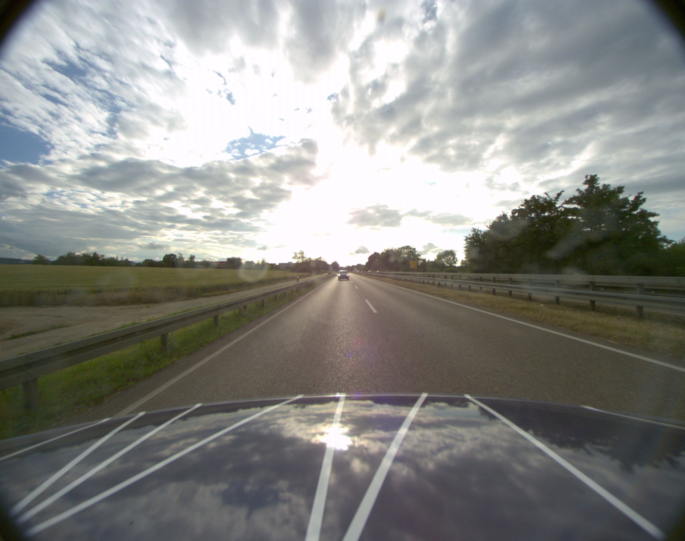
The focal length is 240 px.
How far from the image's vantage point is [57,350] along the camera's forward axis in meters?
7.52

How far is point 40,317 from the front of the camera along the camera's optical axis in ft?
42.0

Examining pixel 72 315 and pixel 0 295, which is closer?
pixel 72 315

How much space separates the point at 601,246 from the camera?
18.9 metres

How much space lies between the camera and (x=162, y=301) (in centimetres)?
1779

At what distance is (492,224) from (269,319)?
1330 inches

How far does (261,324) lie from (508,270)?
33.5m

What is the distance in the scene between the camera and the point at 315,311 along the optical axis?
10058 mm

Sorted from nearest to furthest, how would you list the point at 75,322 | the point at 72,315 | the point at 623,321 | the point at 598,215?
the point at 623,321 → the point at 75,322 → the point at 72,315 → the point at 598,215

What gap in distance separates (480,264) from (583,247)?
15.8 meters

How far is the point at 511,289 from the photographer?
11.6 meters

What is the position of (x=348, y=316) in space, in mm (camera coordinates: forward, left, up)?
(8796, -171, -1578)

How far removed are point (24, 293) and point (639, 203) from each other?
4282cm

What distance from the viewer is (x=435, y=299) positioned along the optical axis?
12507 mm

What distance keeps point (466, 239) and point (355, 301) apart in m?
30.9

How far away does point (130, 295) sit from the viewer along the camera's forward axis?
56.9ft

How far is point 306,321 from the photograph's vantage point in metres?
7.97

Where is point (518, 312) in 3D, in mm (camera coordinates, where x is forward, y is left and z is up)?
(8315, -6049, -1342)

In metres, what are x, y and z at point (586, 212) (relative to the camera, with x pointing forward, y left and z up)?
(18.89, -19.08, 4.76)

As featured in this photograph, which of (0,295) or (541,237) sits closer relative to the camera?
(0,295)

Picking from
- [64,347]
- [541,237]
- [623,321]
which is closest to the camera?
[623,321]

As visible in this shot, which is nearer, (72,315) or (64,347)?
(64,347)

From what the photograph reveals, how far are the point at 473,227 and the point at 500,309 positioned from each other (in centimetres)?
3183
